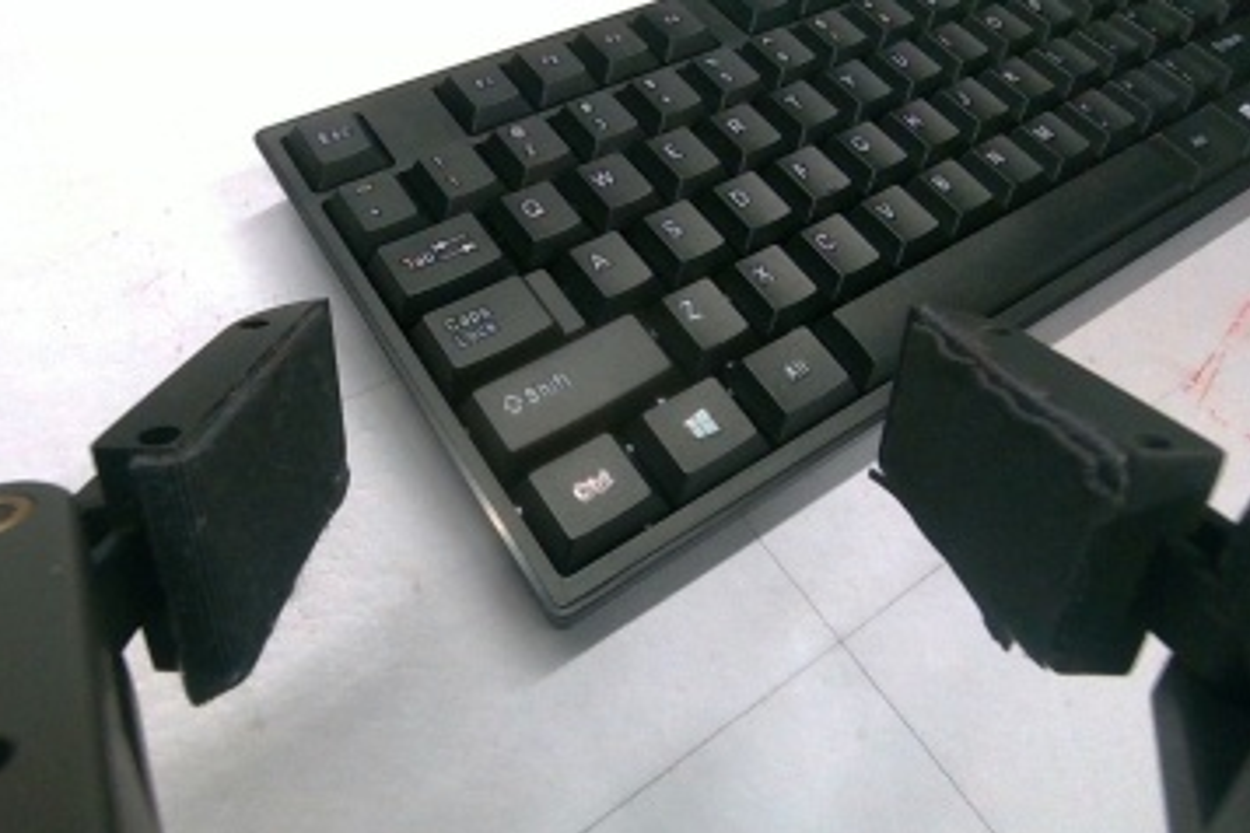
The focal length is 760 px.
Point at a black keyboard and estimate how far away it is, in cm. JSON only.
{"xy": [642, 218], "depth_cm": 16.0}
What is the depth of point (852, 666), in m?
0.135
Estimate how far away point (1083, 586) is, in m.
0.073
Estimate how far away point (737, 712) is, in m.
0.129
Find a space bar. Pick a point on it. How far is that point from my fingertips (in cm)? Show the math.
Where the fingertips would meet: at (597, 386), depth ≈ 10.8 cm
Space bar: at (1034, 243), depth ≈ 17.0 cm
Forward = object depth - fingertip depth = 17.0 - 10.8 = 6.2 cm
Right of the fingertips ≈ 10.1 cm
Down from the fingertips ≈ -3.5 cm
Distance = √(forward² + right² + down²) = √(6.2² + 10.1² + (-3.5)²) = 12.4 cm
